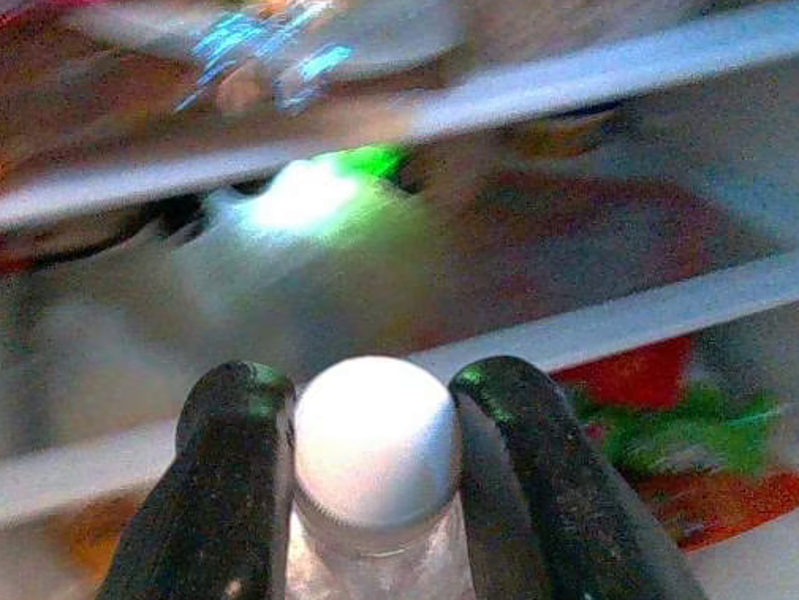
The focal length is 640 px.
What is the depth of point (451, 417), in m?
0.092
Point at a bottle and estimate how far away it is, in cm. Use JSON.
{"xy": [377, 556], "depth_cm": 9.7}
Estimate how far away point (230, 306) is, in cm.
47.3
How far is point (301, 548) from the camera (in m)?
0.097
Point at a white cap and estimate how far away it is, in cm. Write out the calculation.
Location: (377, 429)
Edges: (377, 356), (377, 551)
Size in the image = 551 - 356 = 195 px
Actual size ≈ 2.8 cm
Distance from the camera = focal length * actual size / size in the image = 640 * 2.8 / 195 = 9.2 cm
